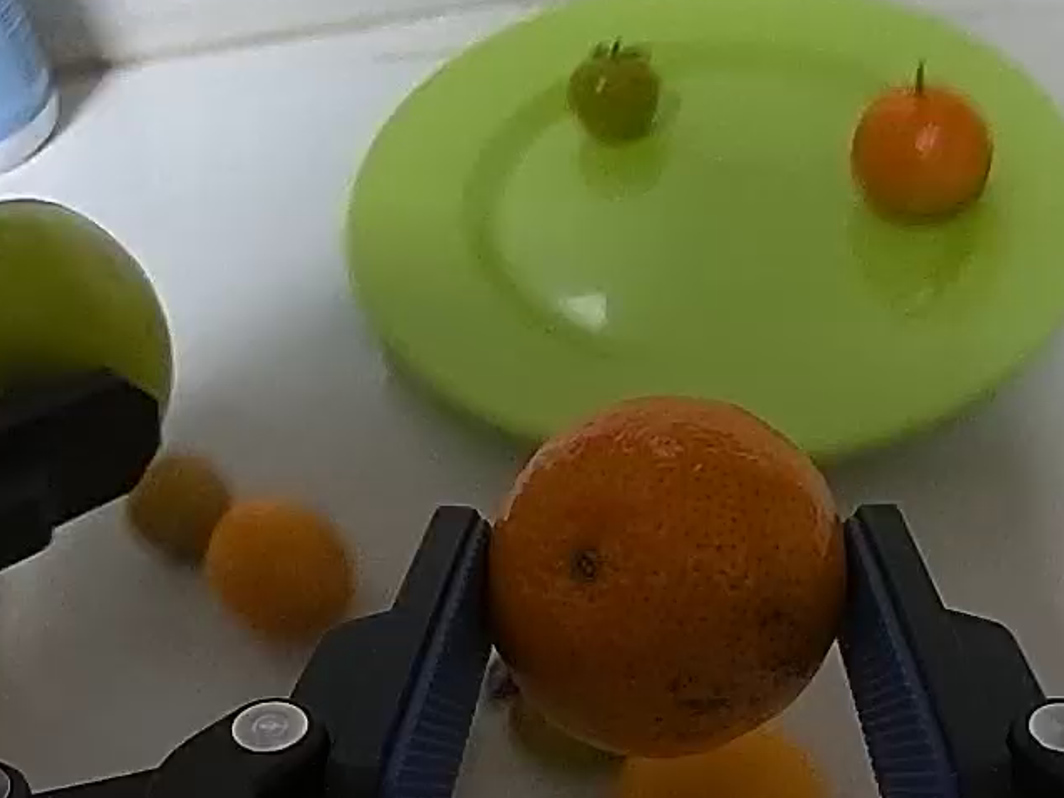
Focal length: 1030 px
### Which way in the image, up or down, should the robot move the green plate at pixel [543, 271] to put it at the small orange at pixel [922, 151]?
Up

### In comparison with the small orange at pixel [922, 151], is the green plate at pixel [543, 271] positioned left or right in the photo?
Left

### Please say whether the small orange at pixel [922, 151] is too wide for gripper fingers that open to 9.3 cm. (yes/no)
No

### Should the small orange at pixel [922, 151] go down or up in the frame in order to reach the big orange at pixel [663, 550]?
Down

### depth check: moving the green plate at pixel [543, 271] to the big orange at pixel [663, 550], does it go closer to the camera or farther from it?
Closer

### Find the big orange at pixel [663, 550] in the image. Is the small orange at pixel [922, 151] to the right or left of it?
Right

### Is the big orange at pixel [663, 550] less than 5 cm wide from edge to edge? (yes/no)
Yes

### is the small orange at pixel [922, 151] closer to the camera than the big orange at pixel [663, 550] or farther? one word please
Farther

